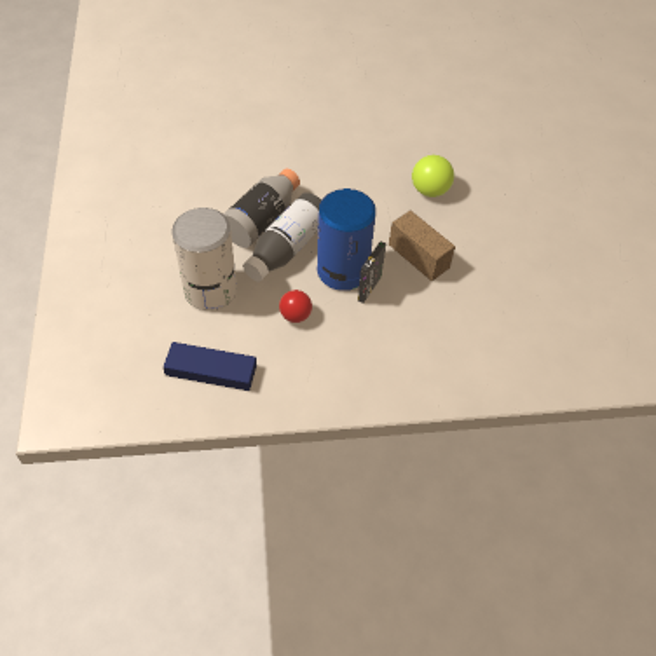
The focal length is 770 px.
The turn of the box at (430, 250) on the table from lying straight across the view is 49°.
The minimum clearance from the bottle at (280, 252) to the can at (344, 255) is 23 millimeters.
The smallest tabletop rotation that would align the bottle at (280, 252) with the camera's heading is 32°.
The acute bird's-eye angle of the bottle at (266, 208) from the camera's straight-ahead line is 33°.
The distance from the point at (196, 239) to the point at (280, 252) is 132 millimeters.
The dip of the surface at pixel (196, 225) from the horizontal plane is 0°.
